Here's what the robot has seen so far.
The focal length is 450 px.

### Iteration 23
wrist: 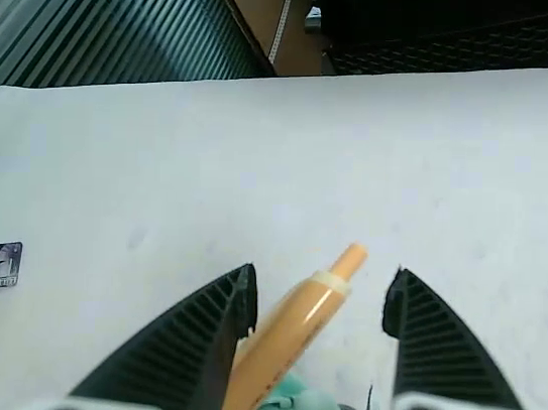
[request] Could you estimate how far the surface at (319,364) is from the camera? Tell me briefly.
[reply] Approximately 32.1 centimetres.
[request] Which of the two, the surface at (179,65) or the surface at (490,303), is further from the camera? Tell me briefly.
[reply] The surface at (179,65), by depth.

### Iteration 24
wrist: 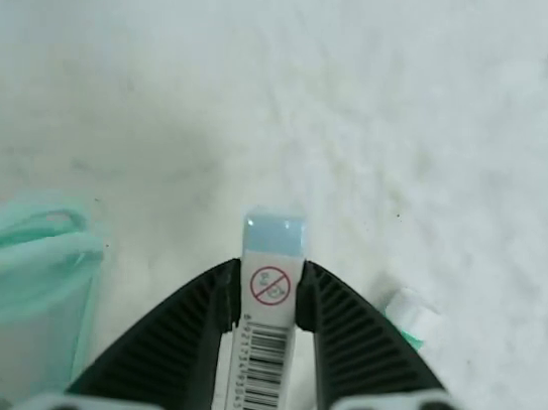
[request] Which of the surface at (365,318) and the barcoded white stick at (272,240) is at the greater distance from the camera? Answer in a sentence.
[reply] My answer is the barcoded white stick at (272,240).
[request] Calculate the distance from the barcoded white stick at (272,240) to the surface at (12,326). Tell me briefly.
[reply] About 16.6 centimetres.
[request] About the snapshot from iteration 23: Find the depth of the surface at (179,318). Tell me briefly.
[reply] Close to 10.7 centimetres.

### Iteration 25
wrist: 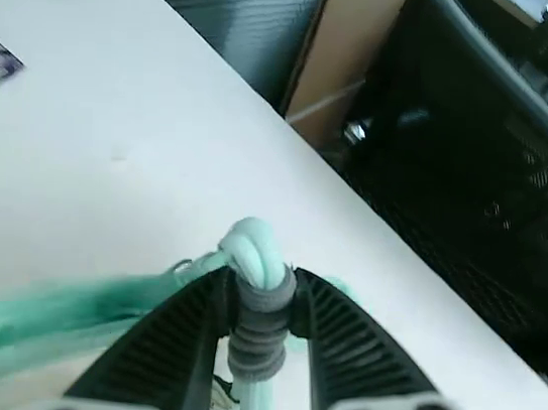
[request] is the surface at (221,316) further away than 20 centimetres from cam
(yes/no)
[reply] no
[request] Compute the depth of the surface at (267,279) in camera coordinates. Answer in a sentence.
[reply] It's 12.4 centimetres away.
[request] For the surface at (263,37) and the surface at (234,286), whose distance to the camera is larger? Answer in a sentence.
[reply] That's the surface at (263,37).
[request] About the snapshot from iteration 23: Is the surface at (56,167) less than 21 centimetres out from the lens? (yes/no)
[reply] no
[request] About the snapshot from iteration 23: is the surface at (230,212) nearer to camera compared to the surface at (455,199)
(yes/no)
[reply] no

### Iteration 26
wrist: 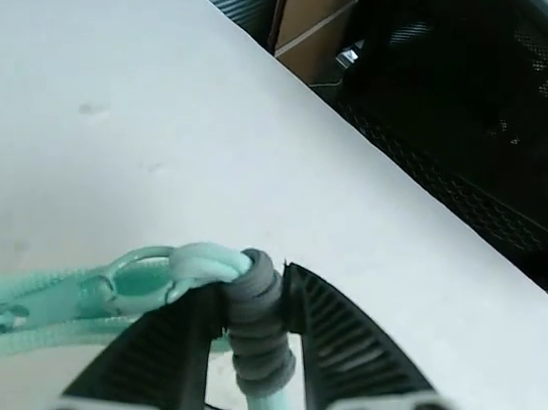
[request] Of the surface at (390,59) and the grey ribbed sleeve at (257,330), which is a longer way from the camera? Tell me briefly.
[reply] The surface at (390,59), by depth.
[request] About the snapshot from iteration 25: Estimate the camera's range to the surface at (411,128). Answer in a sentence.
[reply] That's 58.1 centimetres.
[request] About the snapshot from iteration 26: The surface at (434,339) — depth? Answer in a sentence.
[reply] It's roughly 37.4 centimetres from the lens.
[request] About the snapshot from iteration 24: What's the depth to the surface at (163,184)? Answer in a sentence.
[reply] The camera is 20.7 centimetres from the surface at (163,184).
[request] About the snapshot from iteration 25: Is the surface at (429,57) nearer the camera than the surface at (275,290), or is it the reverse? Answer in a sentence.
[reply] The surface at (275,290) is closer to the camera.
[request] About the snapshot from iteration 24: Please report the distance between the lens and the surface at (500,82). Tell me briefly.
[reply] Somewhere near 18.0 centimetres.
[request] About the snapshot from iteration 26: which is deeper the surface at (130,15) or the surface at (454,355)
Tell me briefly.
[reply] Looks like the surface at (130,15).
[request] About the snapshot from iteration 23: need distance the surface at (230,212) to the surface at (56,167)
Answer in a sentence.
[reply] My estimate is 24.0 centimetres.
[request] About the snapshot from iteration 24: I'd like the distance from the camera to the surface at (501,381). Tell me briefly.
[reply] Around 19.9 centimetres.
